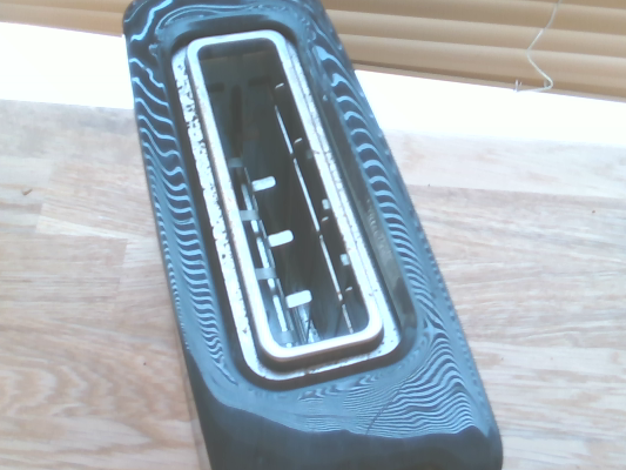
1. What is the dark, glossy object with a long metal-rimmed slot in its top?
A toaster
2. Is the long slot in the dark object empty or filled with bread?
Empty
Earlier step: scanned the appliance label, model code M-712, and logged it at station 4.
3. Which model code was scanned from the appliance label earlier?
M-712
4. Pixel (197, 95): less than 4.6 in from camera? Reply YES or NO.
NO
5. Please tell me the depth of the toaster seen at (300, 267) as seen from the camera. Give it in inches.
10.9
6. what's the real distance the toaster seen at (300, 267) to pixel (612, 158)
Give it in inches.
10.4
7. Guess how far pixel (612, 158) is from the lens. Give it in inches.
17.6
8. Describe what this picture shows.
A dark toaster with one long, empty slot sits on a light wood-grain surface, with window blinds behind it.
